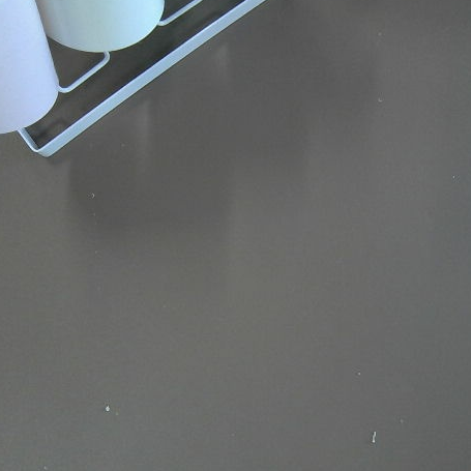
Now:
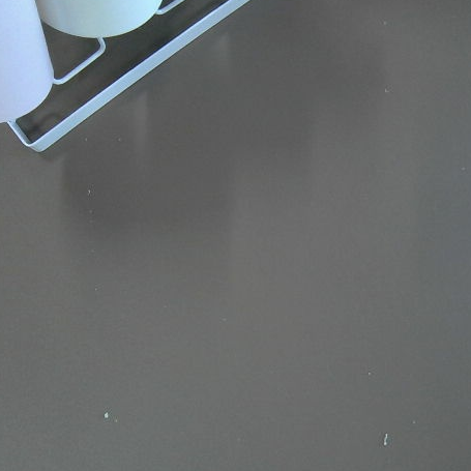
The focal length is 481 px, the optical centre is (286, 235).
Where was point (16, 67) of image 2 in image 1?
[23, 81]
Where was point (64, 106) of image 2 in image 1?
[71, 113]
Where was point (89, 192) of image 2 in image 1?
[93, 195]
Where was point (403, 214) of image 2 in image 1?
[394, 220]
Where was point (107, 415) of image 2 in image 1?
[108, 408]
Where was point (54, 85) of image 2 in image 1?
[60, 93]
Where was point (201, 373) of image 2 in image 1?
[197, 370]
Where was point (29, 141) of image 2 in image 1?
[37, 147]
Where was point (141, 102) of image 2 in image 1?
[143, 110]
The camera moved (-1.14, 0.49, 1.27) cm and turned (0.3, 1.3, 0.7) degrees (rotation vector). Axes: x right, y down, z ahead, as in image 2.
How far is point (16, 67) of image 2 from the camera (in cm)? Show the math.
In image 1: (23, 81)
Lens distortion: small
Without the rotation = (23, 81) rotated by (-0.3, -1.3, -0.7) degrees = (7, 85)
Disparity in y = 85 − 67 = 18 px
Pixels from centre = 85 − 235 = -150 px
Depth = (focal length × move down − pixels from centre × move ahead) ÷ disparity = (481 × 0.49 − (-150) × 1.27) ÷ 18 = (235.69 − (-190.5)) ÷ 18 = 426.19 ÷ 18 = 23.7 cm
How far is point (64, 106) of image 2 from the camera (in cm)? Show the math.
In image 1: (71, 113)
Lens distortion: small
Without the rotation = (71, 113) rotated by (-0.3, -1.3, -0.7) degrees = (57, 117)
Disparity in y = 117 − 106 = 11 px
Pixels from centre = 117 − 235 = -118 px
Depth = (focal length × move down − pixels from centre × move ahead) ÷ disparity = (481 × 0.49 − (-118) × 1.27) ÷ 11 = (235.69 − (-149.86)) ÷ 11 = 385.55 ÷ 11 = 35.1 cm
